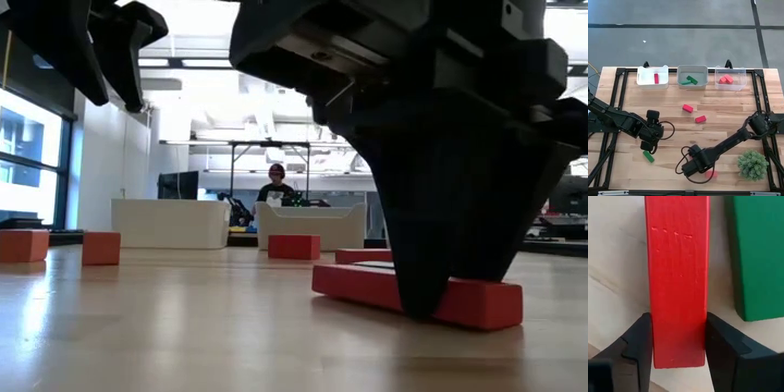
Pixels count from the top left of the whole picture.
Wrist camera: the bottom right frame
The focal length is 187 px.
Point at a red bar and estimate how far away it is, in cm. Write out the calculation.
Position in the image: (679, 276)
Edges: (649, 281), (708, 279)
Size in the image = √((708 - 649)² + (281 - 279)²) = 59 px
Actual size ≈ 2.7 cm
Distance = focal length × actual size / size in the image = 187 × 2.7 / 59 = 8.6 cm
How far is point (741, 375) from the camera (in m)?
0.060
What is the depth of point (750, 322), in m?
0.107
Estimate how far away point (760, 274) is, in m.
0.085
